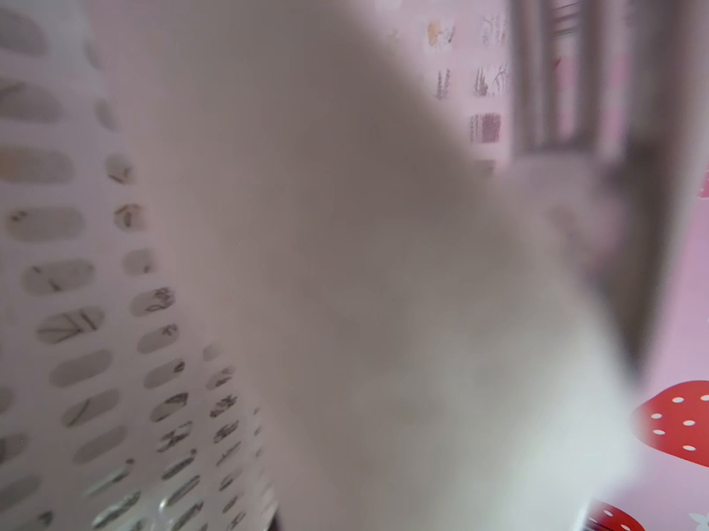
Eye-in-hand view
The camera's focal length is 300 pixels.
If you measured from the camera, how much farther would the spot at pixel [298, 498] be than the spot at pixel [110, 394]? 4.0 cm, approximately.
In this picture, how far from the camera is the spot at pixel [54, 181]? It's 5.3 cm away.
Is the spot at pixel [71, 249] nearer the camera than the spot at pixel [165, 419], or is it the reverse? The closer one is the spot at pixel [71, 249].
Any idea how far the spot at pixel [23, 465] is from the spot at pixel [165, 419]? About 3.0 cm, straight-line.
